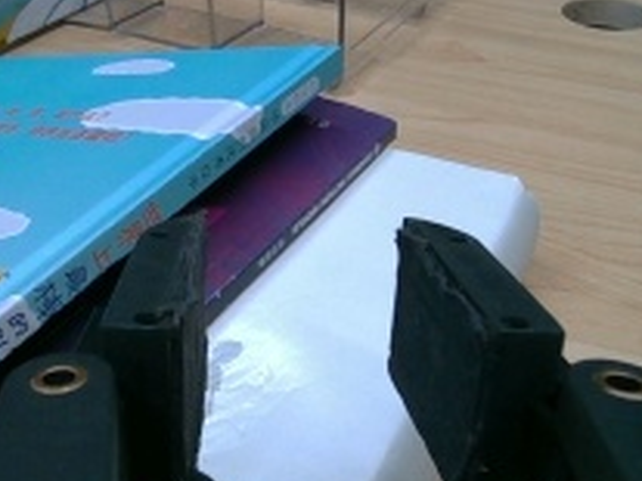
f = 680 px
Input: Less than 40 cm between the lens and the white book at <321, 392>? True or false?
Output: true
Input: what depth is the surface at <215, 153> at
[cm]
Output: about 17.7 cm
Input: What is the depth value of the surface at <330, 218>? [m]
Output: about 0.200 m
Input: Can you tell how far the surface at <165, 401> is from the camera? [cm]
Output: about 7.4 cm
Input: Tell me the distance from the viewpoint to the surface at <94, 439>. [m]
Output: about 0.061 m
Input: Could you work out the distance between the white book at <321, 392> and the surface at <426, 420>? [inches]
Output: about 2.4 in
